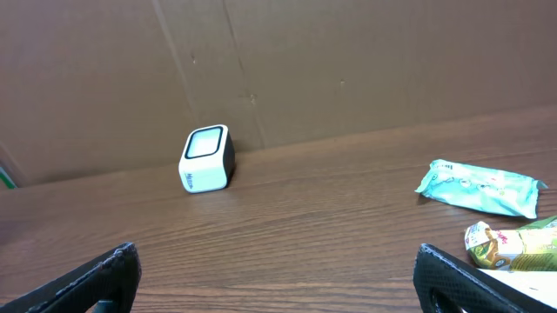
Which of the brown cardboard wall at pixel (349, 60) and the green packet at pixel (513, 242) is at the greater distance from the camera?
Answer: the brown cardboard wall
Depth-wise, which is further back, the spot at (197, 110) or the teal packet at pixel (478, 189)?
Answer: the spot at (197, 110)
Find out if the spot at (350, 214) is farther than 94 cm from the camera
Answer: nope
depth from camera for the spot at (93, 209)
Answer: 58.7 cm
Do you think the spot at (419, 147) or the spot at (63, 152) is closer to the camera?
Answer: the spot at (419, 147)
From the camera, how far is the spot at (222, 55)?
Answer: 57.6 cm
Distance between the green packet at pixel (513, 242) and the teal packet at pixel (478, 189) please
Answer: 10.1 cm
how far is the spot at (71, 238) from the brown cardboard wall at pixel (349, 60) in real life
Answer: 60.9 cm
